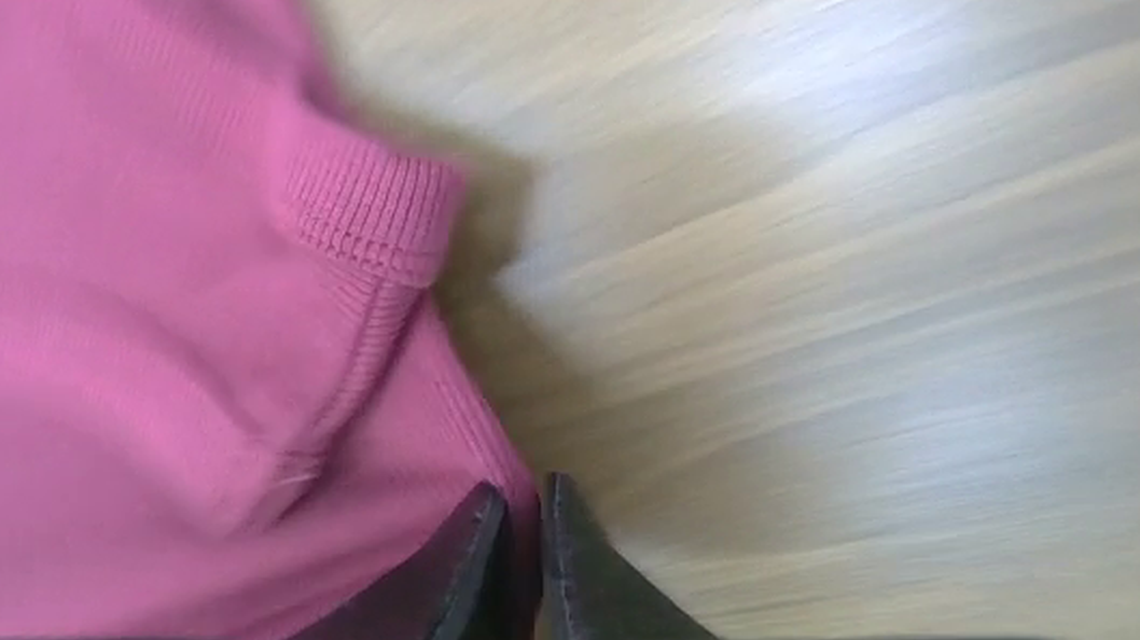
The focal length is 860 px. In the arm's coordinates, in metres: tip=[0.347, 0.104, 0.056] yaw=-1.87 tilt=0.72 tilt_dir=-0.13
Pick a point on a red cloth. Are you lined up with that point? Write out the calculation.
Red cloth: pixel (78, 253)
Where the gripper would land if lowered vertically: (539, 476)
Gap right in the image ≈ -0.099 m
Gap up in the image ≈ 0.044 m
Image right, in the arm's axes = (cos(yaw), sin(yaw)) = (cos(-1.87), sin(-1.87)) = (-0.295, -0.956)
Image up, in the arm's axes = (-sin(yaw), cos(yaw)) = (0.956, -0.295)
Move = gap right * image right + gap up * image up = -0.099 * (-0.295, -0.956) + 0.044 * (0.956, -0.295) = (0.071, 0.082) m
New position = tip + move = (0.347, 0.104) + (0.071, 0.082) = (0.418, 0.186) m
Distance to move = sqrt(0.071^2 + 0.082^2) = 0.108 m
Lined up (within 0.02 m)? 0.108 >= 0.02, so no
